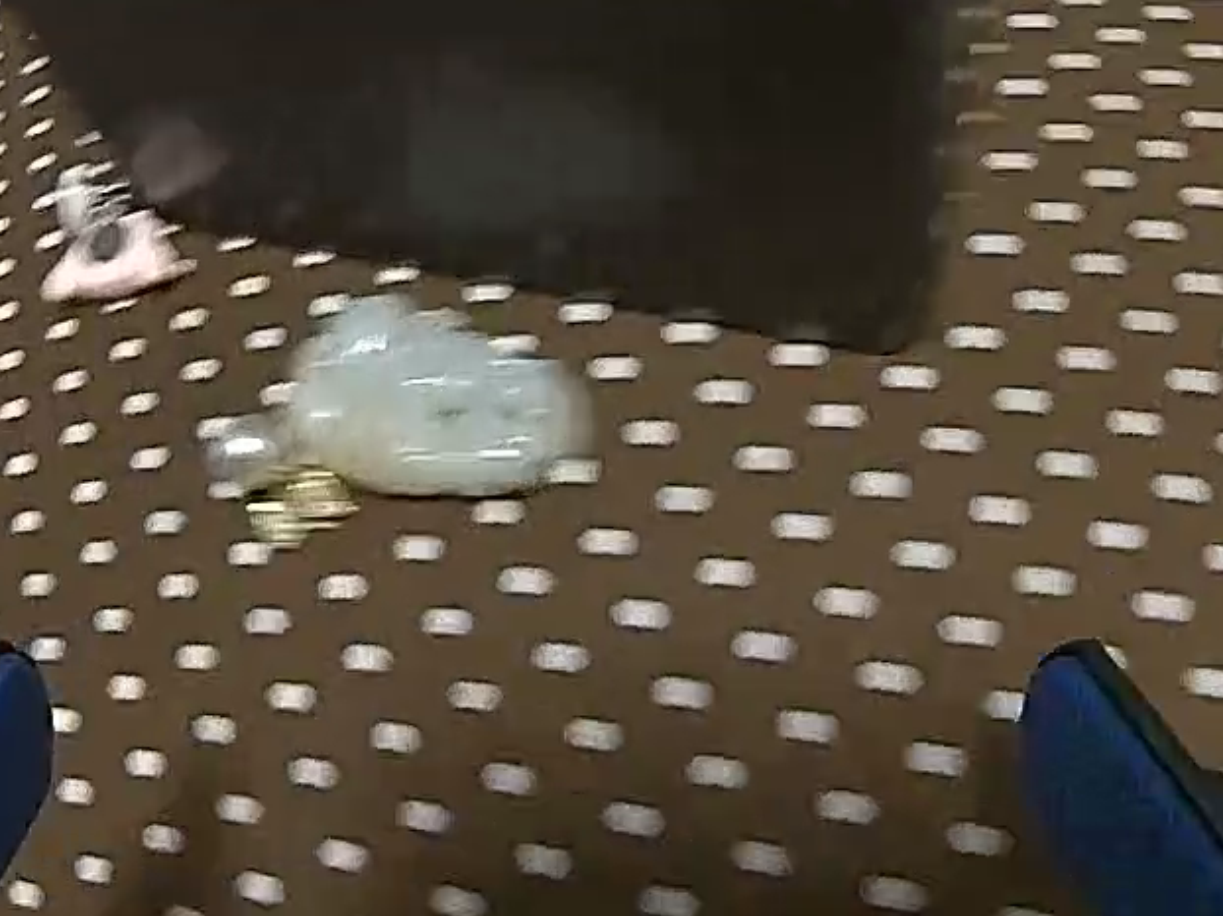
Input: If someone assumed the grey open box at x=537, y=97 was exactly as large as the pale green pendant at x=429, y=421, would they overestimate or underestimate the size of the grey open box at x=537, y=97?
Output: Underestimate
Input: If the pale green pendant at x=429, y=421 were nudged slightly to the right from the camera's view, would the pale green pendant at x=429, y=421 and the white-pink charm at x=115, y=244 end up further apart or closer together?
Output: Further apart
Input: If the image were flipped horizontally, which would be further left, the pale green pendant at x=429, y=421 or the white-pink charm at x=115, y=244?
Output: The pale green pendant
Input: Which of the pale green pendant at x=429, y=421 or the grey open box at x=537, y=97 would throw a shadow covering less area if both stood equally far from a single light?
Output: The pale green pendant
